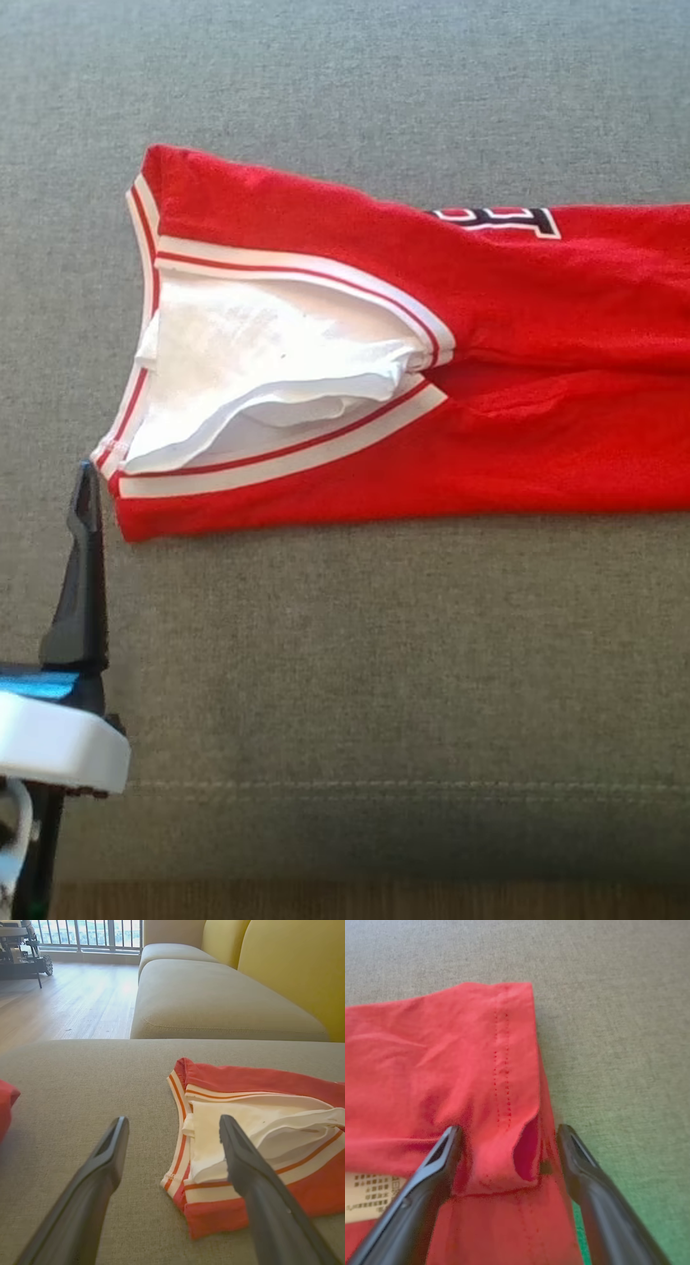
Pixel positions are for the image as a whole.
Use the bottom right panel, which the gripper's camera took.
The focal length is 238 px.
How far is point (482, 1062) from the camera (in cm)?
11.3
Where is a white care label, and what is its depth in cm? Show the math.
Location: (368, 1197)
Endpoints: (368, 1220), (372, 1174)
Apparent size = √((372 − 368)² + (1220 − 1174)²) = 46 px
Actual size ≈ 1.9 cm
Depth = focal length × actual size ÷ apparent size = 238 × 1.9 ÷ 46 = 9.8 cm
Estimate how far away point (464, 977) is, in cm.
15.2
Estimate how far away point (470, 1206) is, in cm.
9.7
